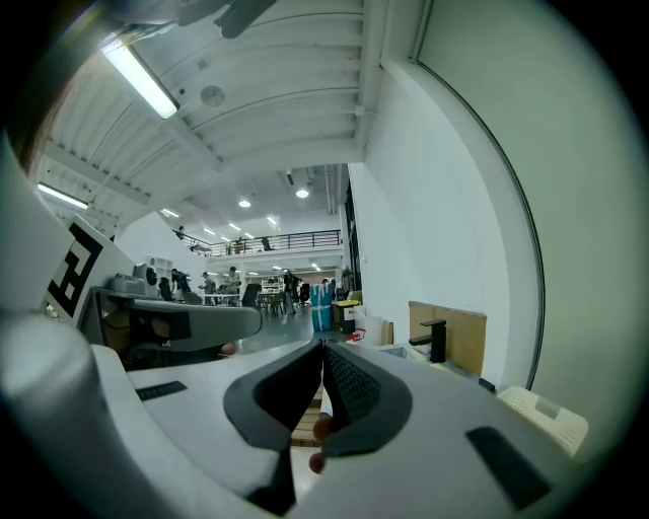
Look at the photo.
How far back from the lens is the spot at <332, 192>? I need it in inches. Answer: 235.1
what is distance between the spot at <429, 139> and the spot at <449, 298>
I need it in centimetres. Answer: 78.2
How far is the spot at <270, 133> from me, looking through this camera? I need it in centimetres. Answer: 144.1
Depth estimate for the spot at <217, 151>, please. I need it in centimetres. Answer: 148.6
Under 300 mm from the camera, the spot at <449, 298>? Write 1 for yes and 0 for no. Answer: 0
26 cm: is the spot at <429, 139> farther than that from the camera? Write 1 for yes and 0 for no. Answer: 1
